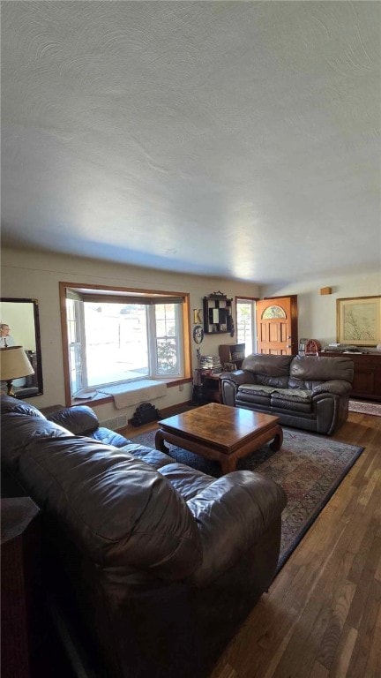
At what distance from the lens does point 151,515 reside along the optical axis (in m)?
0.78

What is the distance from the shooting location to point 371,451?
284 centimetres

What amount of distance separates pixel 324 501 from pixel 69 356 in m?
2.93

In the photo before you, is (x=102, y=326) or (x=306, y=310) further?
(x=306, y=310)

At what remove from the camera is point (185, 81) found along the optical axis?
0.94m

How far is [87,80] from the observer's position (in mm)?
919

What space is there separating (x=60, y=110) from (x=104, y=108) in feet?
0.56

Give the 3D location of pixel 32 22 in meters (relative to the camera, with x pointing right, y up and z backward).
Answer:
(-0.42, 0.84, -0.73)

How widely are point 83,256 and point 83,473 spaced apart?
2.91 m

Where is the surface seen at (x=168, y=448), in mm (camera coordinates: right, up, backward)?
(-252, -1220, -3086)

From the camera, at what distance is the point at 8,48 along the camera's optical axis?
81 centimetres

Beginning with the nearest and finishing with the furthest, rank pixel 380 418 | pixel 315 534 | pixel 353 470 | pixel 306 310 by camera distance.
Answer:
pixel 315 534 < pixel 353 470 < pixel 380 418 < pixel 306 310

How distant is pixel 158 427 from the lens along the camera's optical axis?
372 centimetres

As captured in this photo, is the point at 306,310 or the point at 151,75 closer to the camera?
the point at 151,75

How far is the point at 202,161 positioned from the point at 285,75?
0.57m

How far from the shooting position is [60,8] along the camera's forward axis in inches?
27.7

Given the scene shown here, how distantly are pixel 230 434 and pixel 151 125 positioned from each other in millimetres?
2269

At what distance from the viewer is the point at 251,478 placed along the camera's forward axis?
4.49 ft

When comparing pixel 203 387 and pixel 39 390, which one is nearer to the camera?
pixel 39 390

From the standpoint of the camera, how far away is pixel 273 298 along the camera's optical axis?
5.99 m

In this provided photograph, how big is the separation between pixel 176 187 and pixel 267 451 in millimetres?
2606

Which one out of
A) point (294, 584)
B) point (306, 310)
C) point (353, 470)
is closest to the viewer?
point (294, 584)

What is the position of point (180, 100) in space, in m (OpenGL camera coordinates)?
(-0.04, 0.88, -1.02)
